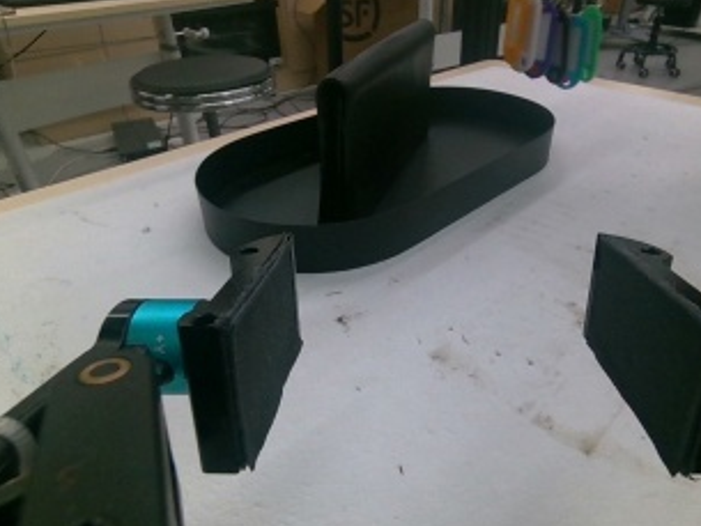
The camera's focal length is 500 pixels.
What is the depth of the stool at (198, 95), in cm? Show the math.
Physical span ~ 27.8 cm
Edge pixels: (134, 95), (270, 95)
Apparent span = 270 - 134 = 136 px
Depth = focal length * physical span / apparent span = 500 * 27.8 / 136 = 102.2 cm
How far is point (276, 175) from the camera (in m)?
0.370
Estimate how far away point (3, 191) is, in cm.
160.6
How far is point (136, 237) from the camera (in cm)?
30.2
